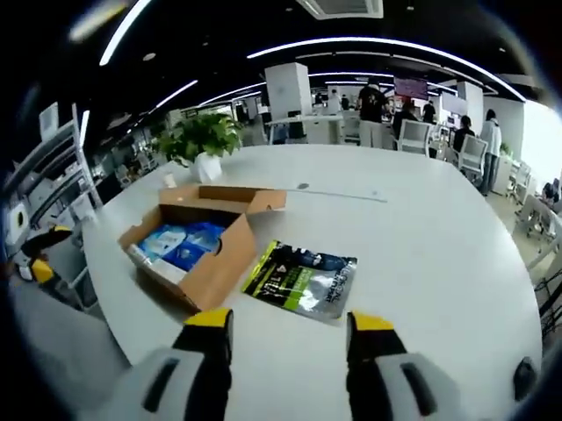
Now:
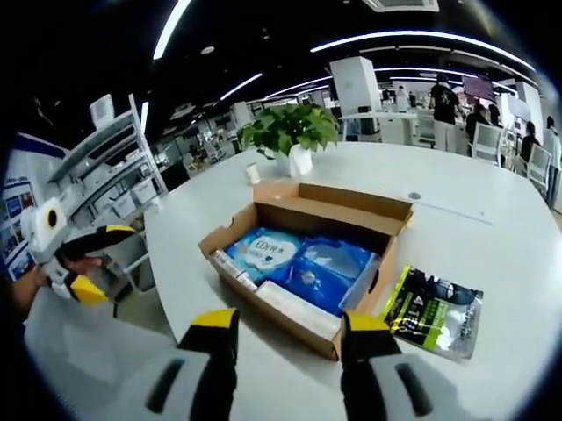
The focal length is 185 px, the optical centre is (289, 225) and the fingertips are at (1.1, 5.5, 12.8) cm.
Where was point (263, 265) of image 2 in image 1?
[163, 252]
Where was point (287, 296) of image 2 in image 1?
[167, 266]
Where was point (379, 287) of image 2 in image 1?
[231, 254]
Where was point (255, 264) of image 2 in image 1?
[158, 252]
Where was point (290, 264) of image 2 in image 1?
[177, 247]
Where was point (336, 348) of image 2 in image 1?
[189, 295]
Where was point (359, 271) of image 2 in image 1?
[215, 243]
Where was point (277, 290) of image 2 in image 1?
[164, 264]
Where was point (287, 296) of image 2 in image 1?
[167, 265]
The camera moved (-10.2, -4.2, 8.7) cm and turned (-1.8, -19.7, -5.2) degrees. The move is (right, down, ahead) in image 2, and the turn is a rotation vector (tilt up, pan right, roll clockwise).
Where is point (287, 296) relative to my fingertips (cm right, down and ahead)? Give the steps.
Same point in image 1: (167, 266)
Lens distortion: large, but it mostly cancels out here
Corrected for the turn = (167, 266) rotated by (1.8, 19.7, 5.2) degrees = (242, 248)
Disparity in y = 248 - 296 = -48 px
Pixels from centre = 248 - 225 = 23 px
Depth = (focal length * move down - pixels from centre * move ahead) / disparity = (185 * (-4.2) - 23 * 8.7) / (-48) = (-777 - 200.1) / (-48) = -977.1 / (-48) = 20.4 cm
Right of the camera ≈ -0.2 cm
Down from the camera ≈ 8.3 cm
Offset = (right, down, depth) - fingertips = (-0.2, 8.3, 20.4) - (1.1, 5.5, 12.8) = (-1.3, 2.8, 7.6) cm
Between the fingers? no
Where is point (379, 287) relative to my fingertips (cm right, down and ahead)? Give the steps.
Same point in image 1: (231, 254)
Lens distortion: too large to triangulate
Estimated depth ≈ 20.1 cm
Right of the camera ≈ 11.2 cm
Down from the camera ≈ 7.6 cm
Offset = (right, down, depth) - fingertips = (11.2, 7.6, 20.1) - (1.1, 5.5, 12.8) = (10.1, 2.1, 7.3) cm
Between the fingers? no
